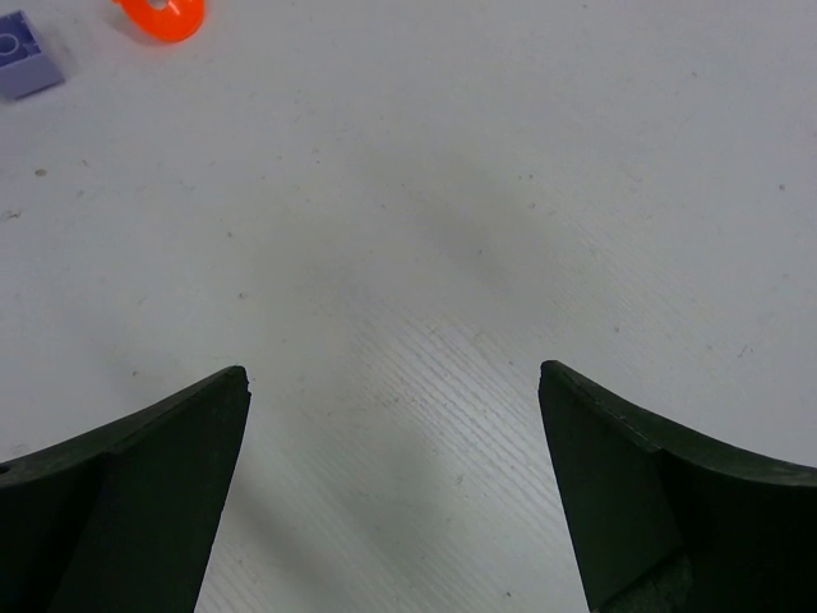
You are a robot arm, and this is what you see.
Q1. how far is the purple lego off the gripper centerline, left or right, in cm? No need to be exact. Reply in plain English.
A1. Just about 20 cm to the left.

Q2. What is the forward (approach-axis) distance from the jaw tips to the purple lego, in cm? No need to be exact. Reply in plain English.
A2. Something like 19 cm.

